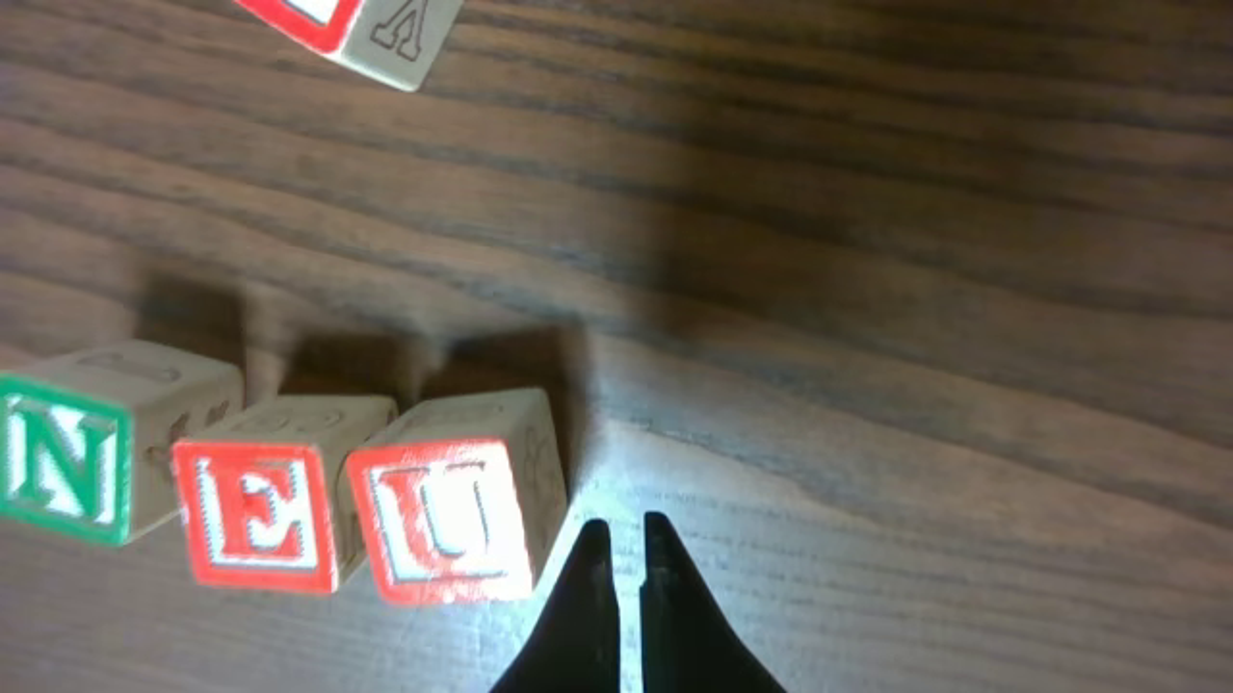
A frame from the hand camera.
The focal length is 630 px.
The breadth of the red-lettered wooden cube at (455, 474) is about 1.5 inches.
